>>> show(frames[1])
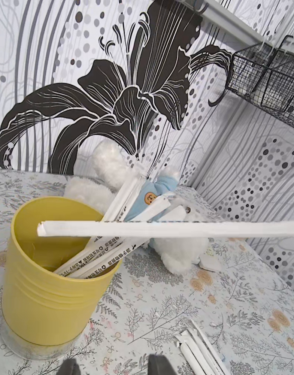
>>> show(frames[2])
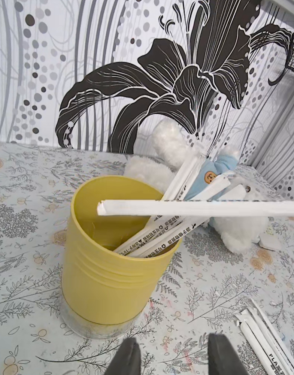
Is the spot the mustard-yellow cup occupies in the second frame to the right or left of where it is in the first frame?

right

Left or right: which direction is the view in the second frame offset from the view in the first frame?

left

